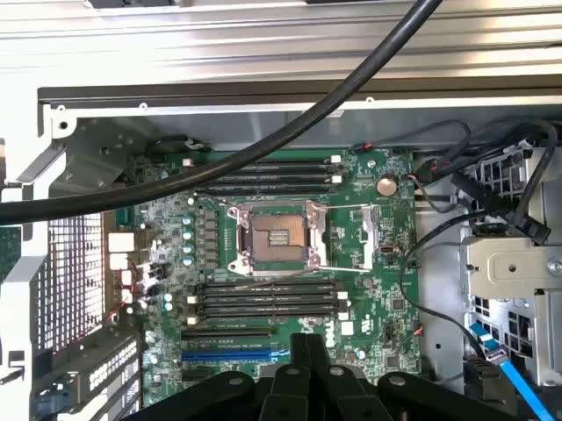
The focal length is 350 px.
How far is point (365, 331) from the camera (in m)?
0.354
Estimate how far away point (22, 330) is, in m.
0.204
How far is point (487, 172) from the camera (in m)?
0.336
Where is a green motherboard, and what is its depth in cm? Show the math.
Location: (287, 246)
Opposite edges: (158, 282), (399, 264)
Span in the image = √((399 − 158)² + (282 − 264)²) = 242 px
Actual span ≈ 25.0 cm
Depth = focal length × actual span / span in the image = 350 × 25.0 / 242 = 36.2 cm
